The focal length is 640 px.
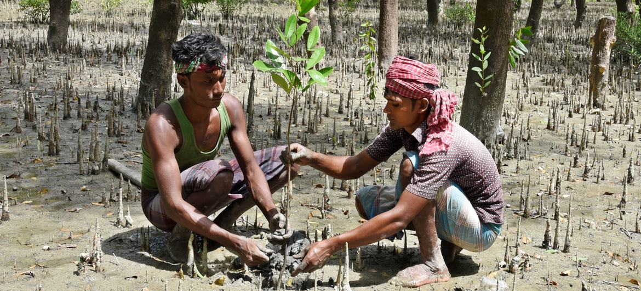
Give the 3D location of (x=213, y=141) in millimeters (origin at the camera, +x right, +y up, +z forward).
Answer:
(-623, 24, 3746)

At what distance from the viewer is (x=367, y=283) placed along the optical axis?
358 cm

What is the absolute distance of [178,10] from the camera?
698 cm

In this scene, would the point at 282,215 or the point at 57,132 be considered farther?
the point at 57,132

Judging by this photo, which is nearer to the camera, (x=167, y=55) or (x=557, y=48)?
(x=167, y=55)

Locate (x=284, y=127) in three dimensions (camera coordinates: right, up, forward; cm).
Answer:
(-41, 21, 731)

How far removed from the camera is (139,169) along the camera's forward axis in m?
5.51

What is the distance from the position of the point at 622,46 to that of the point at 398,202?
10168mm

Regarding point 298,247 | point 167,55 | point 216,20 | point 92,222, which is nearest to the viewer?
point 298,247

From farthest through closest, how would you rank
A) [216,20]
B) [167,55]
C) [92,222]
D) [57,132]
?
[216,20]
[167,55]
[57,132]
[92,222]

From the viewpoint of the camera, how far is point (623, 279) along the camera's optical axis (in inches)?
143

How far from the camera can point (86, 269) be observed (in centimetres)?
351

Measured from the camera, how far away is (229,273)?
355cm

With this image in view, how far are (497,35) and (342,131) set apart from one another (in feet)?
6.52

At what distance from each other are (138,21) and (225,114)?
13.9m

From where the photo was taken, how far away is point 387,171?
19.0ft

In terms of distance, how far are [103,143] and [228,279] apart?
126 inches

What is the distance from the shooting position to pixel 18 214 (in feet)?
14.4

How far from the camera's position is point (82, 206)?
4.60m

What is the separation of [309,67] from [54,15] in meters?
9.64

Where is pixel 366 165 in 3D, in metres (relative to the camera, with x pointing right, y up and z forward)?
(0.28, -0.12, 3.88)

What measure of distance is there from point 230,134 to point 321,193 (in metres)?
1.50

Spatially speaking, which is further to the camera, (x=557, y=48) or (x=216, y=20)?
(x=216, y=20)
